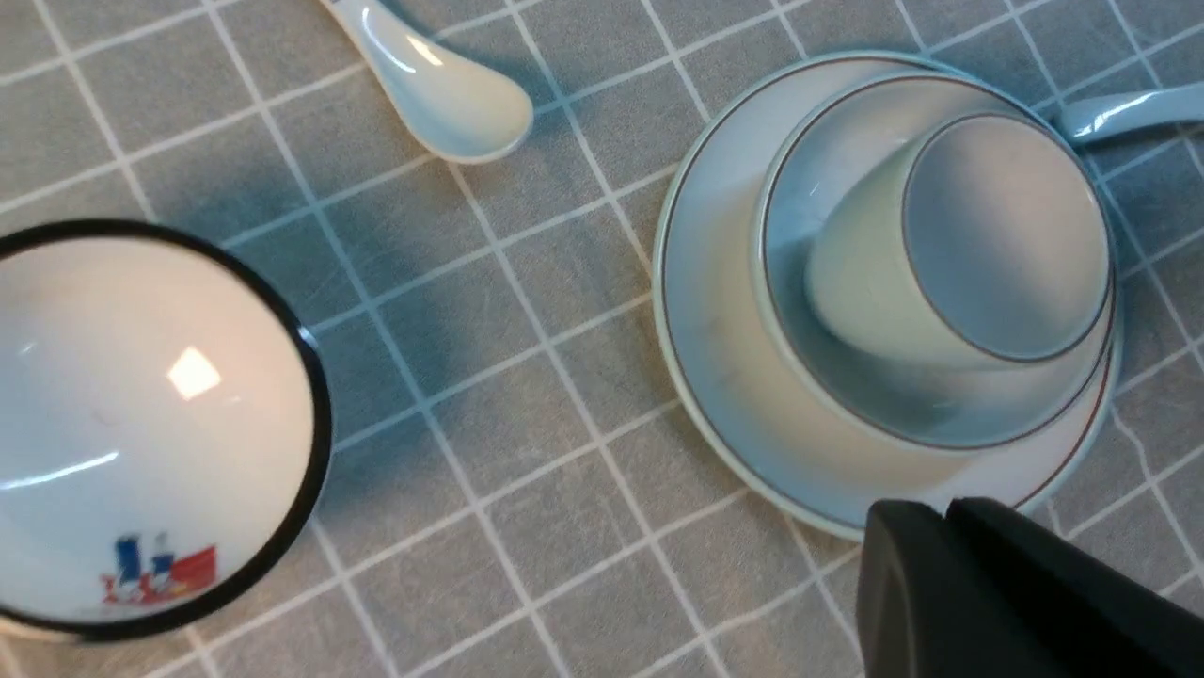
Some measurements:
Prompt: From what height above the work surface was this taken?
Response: The camera is at 292 mm.

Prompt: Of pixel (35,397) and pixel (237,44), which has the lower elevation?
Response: It's pixel (237,44).

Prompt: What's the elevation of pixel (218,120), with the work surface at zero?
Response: Its height is 0 mm.

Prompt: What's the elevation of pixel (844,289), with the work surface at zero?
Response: It's 51 mm up.

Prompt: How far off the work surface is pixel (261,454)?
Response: It's 33 mm up.

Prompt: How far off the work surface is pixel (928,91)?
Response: Its height is 34 mm.

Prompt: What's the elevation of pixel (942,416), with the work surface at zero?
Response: It's 33 mm up.

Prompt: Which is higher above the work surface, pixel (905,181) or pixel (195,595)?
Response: It's pixel (905,181).

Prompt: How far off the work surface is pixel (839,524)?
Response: It's 15 mm up.

